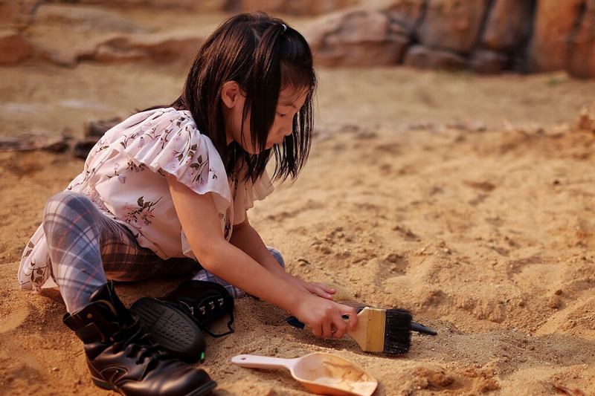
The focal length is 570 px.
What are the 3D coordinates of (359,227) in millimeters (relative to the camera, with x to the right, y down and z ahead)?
(276, 132, 2510)

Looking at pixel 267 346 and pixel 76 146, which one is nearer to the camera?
pixel 267 346

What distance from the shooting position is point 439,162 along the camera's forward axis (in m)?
3.69

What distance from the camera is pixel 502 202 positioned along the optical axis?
117 inches

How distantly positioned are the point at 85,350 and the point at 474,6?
21.2 feet

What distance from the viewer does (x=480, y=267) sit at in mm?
2201

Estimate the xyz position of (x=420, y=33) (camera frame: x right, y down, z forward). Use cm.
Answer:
(151, -203, 694)

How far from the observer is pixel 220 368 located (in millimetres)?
1429

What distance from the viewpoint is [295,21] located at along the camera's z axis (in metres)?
7.95

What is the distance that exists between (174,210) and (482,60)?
19.9 feet

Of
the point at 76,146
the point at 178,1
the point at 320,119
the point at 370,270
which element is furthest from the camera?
the point at 178,1

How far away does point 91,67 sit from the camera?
19.9 feet

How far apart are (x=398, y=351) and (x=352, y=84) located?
5003 mm

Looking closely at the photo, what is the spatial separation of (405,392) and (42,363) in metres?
0.92

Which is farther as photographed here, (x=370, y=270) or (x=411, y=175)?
(x=411, y=175)

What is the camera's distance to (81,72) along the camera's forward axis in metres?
5.86

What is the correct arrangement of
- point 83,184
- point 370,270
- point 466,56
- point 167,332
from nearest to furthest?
point 167,332
point 83,184
point 370,270
point 466,56

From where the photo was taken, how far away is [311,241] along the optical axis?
2.34 m

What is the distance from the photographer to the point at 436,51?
6867 mm

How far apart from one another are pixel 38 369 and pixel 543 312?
1561 millimetres

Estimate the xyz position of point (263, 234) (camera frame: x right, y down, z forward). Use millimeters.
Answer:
(-147, 159, 2461)

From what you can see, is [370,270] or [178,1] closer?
[370,270]

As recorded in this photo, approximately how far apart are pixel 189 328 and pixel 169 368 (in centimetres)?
20
